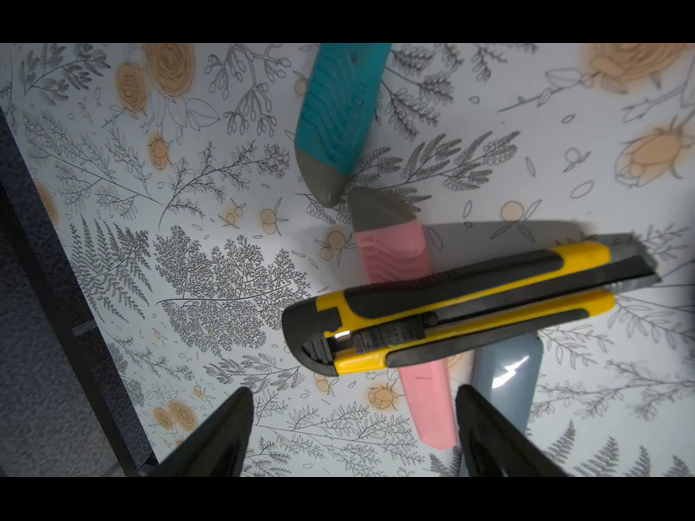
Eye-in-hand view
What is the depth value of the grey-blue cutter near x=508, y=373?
I'd say 12.6 centimetres.

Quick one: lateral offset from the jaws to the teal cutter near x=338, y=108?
0.6 centimetres to the left, approximately.

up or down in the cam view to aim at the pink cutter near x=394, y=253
It has to go up to point at the pink cutter near x=394, y=253.

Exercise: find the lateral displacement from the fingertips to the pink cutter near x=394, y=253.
Probably 2.1 centimetres to the right.

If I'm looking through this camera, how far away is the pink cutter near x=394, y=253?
Its depth is about 12.0 centimetres.

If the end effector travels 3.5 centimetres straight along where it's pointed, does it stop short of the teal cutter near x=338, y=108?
yes

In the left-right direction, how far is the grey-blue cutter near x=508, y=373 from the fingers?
From here, 8.1 centimetres to the right.

